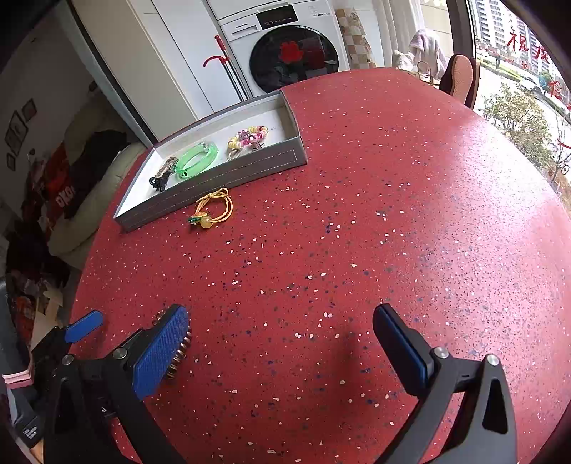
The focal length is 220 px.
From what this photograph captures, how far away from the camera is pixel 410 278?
13.3 cm

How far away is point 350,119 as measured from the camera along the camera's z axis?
0.868 ft

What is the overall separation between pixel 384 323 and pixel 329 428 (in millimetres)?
77

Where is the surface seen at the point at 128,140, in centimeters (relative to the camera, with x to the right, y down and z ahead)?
(-101.0, -69.2, 108.5)

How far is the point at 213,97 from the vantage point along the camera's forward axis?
1.072 metres

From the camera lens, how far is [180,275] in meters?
0.203

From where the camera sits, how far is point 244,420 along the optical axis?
4.46 inches

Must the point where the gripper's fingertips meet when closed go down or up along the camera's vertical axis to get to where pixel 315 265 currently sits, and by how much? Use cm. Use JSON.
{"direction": "up", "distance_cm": 2.1}

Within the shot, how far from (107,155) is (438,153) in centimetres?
146.4

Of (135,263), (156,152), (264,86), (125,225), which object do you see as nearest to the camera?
(135,263)

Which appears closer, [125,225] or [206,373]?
[206,373]

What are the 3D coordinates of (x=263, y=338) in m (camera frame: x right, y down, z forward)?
(-0.011, 0.067, 0.145)

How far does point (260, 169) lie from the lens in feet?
0.761

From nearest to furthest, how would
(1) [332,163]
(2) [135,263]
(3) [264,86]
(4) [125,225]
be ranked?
(1) [332,163]
(2) [135,263]
(4) [125,225]
(3) [264,86]

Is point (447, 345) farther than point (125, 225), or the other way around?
point (125, 225)

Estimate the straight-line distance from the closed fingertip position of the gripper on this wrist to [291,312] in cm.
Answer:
2.5

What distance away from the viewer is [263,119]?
33.7cm

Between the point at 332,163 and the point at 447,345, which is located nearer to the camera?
the point at 447,345

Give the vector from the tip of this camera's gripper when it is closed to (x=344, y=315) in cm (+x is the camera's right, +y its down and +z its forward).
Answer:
(4.2, 1.1, 0.7)

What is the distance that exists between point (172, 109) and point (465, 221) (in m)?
1.163

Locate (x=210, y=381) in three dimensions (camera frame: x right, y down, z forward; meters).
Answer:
(-0.052, 0.104, 0.136)

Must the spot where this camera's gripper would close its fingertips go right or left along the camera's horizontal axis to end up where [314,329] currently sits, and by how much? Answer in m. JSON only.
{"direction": "right", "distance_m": 0.022}

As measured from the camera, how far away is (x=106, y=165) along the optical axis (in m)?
0.903

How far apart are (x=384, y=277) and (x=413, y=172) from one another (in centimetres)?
11.8

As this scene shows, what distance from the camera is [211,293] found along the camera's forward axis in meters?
0.180

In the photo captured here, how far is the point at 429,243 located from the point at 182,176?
0.323 meters

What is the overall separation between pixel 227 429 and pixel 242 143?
306 millimetres
